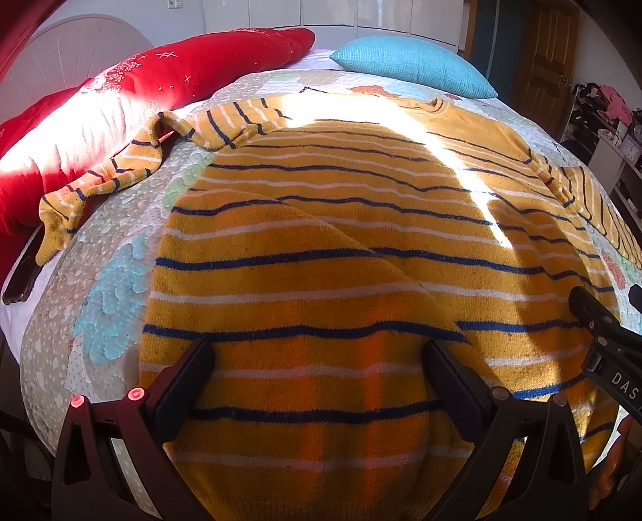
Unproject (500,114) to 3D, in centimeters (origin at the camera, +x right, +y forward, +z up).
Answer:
(42.0, 36.8, 35.4)

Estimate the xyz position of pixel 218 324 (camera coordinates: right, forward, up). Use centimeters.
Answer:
(-4.7, 10.7, -2.6)

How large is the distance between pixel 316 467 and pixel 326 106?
14.53 inches

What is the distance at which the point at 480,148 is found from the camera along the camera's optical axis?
0.234 metres

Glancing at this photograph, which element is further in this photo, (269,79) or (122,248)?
(269,79)

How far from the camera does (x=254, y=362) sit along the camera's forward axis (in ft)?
0.316

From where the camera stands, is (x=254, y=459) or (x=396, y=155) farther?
(x=396, y=155)

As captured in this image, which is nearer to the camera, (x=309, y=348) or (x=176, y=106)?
(x=309, y=348)

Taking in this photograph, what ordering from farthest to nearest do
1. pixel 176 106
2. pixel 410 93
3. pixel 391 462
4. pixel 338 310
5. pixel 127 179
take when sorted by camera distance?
pixel 410 93, pixel 176 106, pixel 127 179, pixel 338 310, pixel 391 462

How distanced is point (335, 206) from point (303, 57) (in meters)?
1.117

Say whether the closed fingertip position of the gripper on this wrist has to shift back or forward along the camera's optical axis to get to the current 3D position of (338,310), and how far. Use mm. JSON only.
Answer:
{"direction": "back", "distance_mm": 22}

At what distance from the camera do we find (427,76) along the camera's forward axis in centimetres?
42.2

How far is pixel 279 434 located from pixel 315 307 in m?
0.058

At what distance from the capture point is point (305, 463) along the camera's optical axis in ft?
0.233

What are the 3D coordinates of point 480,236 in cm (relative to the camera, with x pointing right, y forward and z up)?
(11.1, 14.2, 2.2)

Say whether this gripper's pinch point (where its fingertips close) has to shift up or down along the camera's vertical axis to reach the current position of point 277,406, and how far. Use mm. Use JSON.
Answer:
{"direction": "down", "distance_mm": 20}

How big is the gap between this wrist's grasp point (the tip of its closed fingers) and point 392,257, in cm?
5.8

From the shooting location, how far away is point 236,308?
0.112 m

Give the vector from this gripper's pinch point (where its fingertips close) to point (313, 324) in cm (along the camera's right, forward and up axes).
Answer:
(-0.2, -2.4, 1.0)

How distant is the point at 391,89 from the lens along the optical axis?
15.27 inches

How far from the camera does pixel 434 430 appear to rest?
78mm

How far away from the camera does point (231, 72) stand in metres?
0.429

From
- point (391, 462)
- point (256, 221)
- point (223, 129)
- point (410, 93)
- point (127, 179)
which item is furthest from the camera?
point (410, 93)

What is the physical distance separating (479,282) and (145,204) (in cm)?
26.5

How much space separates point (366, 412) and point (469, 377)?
0.138 feet

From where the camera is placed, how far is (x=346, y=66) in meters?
0.448

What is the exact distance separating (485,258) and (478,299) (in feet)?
0.108
